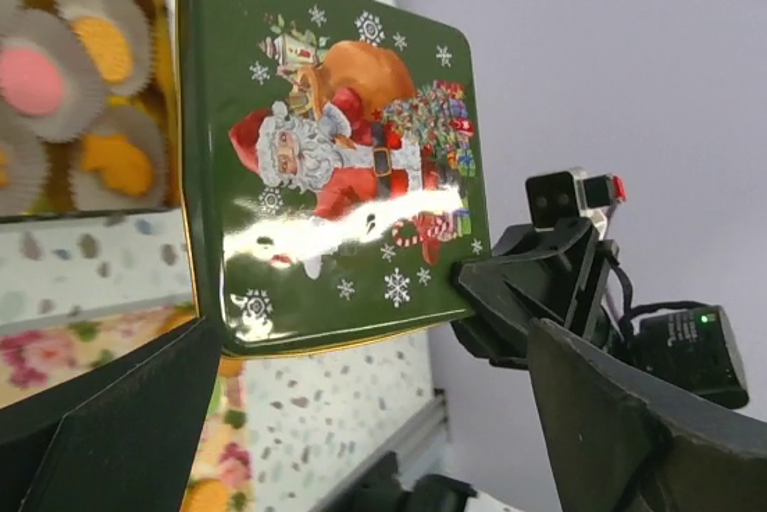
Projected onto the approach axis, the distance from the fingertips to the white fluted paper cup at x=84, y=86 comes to 251 mm.
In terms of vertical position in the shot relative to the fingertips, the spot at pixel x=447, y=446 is further down.
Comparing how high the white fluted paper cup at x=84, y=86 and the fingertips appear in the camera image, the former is higher.
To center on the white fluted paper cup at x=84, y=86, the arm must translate left.
